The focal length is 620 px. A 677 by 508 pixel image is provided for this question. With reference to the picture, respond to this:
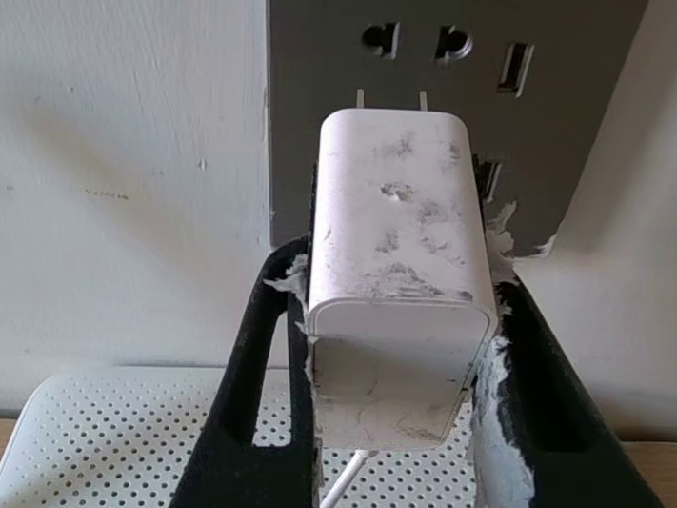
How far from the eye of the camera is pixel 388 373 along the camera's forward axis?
103mm

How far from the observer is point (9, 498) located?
19.5 centimetres

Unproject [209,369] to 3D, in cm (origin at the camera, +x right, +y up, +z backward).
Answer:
(-5.0, -4.5, -23.8)

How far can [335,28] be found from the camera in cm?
14.8

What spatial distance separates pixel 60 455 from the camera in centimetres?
20.7

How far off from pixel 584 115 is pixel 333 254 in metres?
0.100

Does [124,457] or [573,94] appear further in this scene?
[124,457]

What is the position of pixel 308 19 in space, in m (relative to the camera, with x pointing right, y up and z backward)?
(-0.007, 0.054, -0.147)

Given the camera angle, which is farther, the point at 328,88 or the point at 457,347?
the point at 328,88

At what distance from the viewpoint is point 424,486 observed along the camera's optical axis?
0.711 feet

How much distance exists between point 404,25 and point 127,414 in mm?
162

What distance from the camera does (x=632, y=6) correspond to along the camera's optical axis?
14.5 cm

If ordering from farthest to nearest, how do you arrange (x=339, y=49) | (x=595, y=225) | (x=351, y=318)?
1. (x=595, y=225)
2. (x=339, y=49)
3. (x=351, y=318)

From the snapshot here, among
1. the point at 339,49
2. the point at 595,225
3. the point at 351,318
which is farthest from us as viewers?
the point at 595,225

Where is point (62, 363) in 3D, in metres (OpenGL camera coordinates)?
(-0.109, -0.043, -0.241)

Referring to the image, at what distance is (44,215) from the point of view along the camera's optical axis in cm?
19.7

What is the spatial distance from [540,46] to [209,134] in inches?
3.56

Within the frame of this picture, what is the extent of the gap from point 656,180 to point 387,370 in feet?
0.409

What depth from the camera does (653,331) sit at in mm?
223

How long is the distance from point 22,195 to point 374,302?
147 millimetres

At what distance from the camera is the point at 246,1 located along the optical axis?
6.07 inches

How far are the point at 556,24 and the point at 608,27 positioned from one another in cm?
1.2
